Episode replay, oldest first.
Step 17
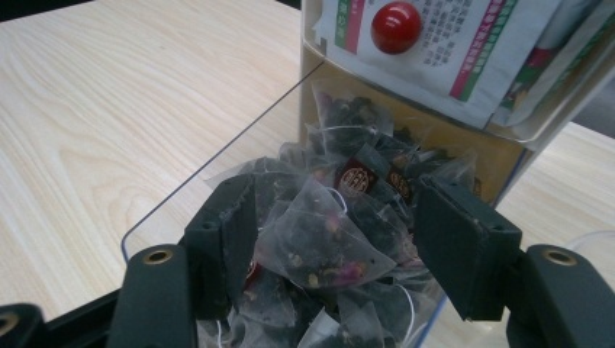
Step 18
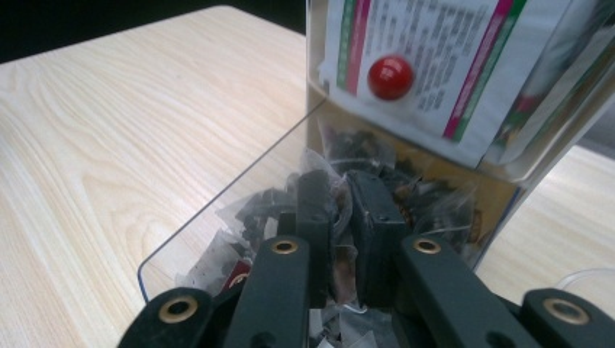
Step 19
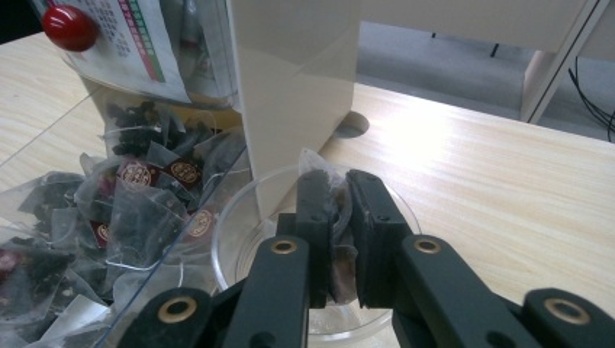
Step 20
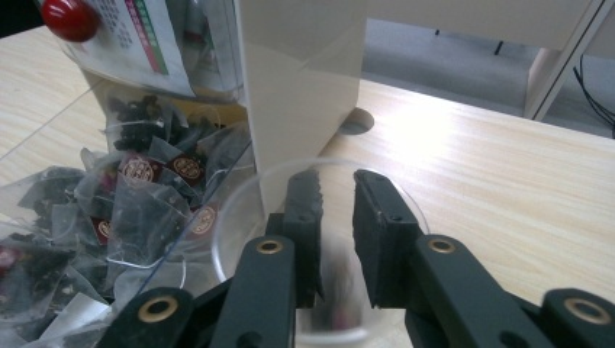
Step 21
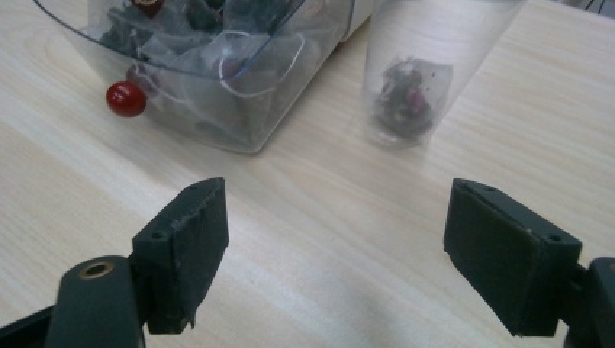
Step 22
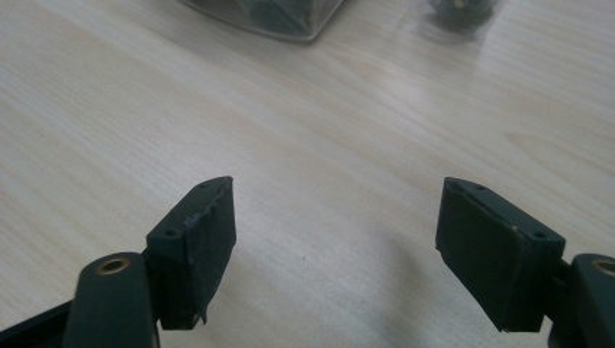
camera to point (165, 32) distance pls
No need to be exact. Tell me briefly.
Estimated at 174mm.
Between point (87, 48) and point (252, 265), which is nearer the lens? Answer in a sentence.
It looks like point (252, 265) is nearer.
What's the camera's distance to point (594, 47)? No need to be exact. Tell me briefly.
188mm or so.
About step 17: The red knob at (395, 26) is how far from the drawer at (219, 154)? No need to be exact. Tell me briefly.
Around 98mm, point to point.
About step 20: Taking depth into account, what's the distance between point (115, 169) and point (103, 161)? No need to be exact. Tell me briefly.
Roughly 10mm in a straight line.
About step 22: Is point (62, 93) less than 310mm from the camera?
yes
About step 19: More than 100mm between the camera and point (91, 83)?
yes
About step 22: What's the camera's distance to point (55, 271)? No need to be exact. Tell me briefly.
Approximately 109mm.
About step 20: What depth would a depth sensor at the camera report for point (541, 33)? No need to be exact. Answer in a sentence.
I'd estimate 1226mm.
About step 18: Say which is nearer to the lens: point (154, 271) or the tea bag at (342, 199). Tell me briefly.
Closer: the tea bag at (342, 199)
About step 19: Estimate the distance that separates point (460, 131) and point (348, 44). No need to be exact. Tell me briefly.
Just about 145mm.
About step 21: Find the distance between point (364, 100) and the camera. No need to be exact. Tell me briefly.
181mm.
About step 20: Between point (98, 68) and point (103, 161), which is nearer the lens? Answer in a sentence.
Point (98, 68) is closest.
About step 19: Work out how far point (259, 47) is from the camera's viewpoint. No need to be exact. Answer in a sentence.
It's 135mm away.
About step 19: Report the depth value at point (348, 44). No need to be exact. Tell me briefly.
Approximately 242mm.
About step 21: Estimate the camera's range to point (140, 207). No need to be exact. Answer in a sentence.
Its depth is about 154mm.
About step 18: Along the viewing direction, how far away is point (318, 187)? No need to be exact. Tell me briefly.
Maybe 95mm.
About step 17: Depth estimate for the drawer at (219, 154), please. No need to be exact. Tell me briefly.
157mm from the camera.
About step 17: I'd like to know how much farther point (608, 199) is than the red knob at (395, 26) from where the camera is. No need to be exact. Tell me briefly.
Close to 142mm.
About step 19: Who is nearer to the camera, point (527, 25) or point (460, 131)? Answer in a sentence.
It's point (460, 131).
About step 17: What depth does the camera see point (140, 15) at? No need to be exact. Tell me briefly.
Somewhere near 416mm.
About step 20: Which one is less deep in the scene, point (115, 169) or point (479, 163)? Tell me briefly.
Point (115, 169).
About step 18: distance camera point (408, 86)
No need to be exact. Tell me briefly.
Estimated at 120mm.
